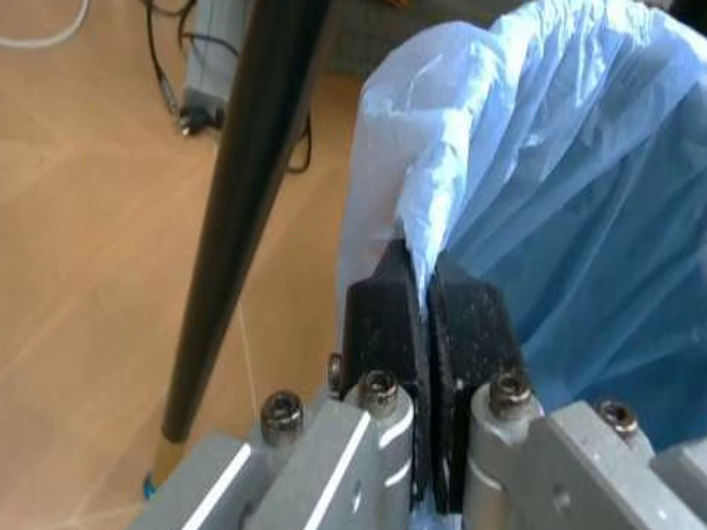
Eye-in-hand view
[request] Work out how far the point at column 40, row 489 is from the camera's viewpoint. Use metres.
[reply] About 0.498m
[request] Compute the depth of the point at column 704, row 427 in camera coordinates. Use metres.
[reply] About 0.205m
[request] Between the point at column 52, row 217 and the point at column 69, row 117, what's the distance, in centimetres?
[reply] About 14.2cm
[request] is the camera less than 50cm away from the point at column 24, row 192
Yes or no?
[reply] No
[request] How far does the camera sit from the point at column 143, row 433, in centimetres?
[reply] About 55.8cm
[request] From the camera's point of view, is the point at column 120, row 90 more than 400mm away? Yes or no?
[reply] Yes
